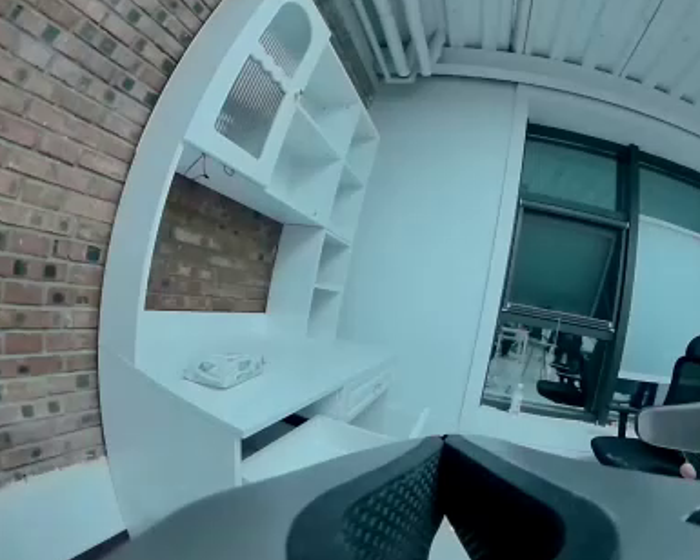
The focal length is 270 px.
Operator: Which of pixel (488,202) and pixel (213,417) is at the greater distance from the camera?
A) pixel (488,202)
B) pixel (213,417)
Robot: A
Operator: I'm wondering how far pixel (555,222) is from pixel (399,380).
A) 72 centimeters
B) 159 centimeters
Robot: B
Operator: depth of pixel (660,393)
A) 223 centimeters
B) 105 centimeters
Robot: B
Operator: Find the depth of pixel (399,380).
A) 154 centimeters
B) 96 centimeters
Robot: A
